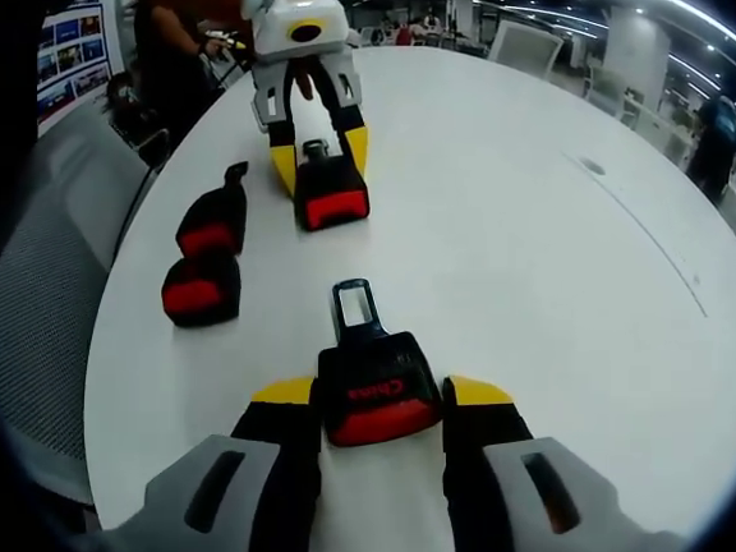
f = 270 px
Query: Need depth of point 438,175 from the camera. Answer in mm. Answer in JSON.
Result: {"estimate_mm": 232}
Query: For point 165,417 and point 560,217, whose distance to the camera is larger? Answer in JSON.
Result: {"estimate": "point 560,217"}
Query: What's the distance to point 398,219 from the camera position in mm? Answer in JSON.
Result: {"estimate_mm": 198}
Query: How do point 275,327 and point 295,110 compare, which is closer to the camera? Answer in JSON.
Result: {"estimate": "point 275,327"}
Query: From the camera's point of view, is point 368,59 more than 300 millimeters away? Answer in JSON.
Result: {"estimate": true}
